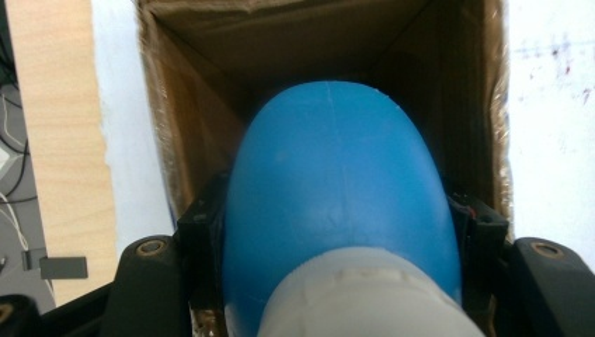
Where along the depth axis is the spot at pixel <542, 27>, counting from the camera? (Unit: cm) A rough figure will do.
24 cm

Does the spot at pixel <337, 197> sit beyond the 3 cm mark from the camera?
Yes

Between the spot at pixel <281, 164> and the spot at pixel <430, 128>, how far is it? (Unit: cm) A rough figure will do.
8 cm

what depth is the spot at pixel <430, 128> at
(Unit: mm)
124 mm

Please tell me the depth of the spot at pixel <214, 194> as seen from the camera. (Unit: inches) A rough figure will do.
3 in

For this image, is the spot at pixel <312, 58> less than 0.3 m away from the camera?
Yes

